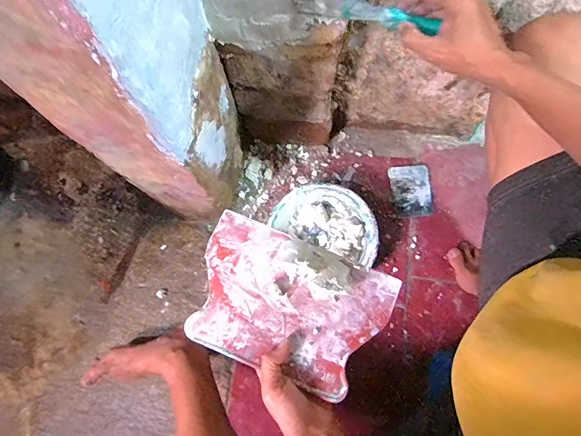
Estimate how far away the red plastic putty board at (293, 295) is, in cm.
41.5
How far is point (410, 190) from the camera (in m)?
0.78
